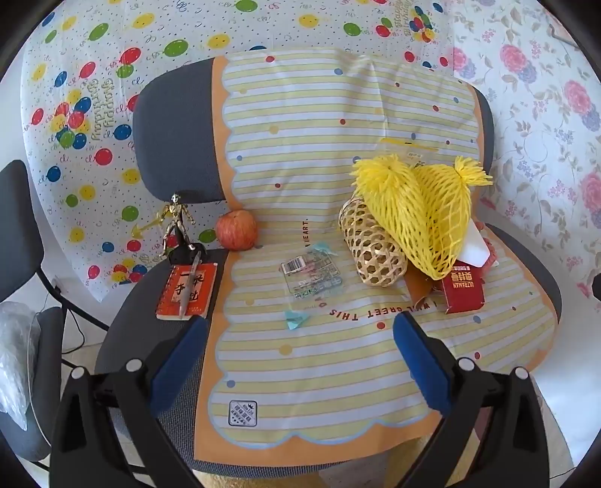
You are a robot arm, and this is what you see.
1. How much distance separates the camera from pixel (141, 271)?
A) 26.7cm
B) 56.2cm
B
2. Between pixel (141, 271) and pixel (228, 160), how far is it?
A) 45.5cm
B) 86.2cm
A
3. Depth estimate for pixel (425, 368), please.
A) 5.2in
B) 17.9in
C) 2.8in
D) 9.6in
C
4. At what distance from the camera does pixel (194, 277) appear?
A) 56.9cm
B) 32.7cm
B
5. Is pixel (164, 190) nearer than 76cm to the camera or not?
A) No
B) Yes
B
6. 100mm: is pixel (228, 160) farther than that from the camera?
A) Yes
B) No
A
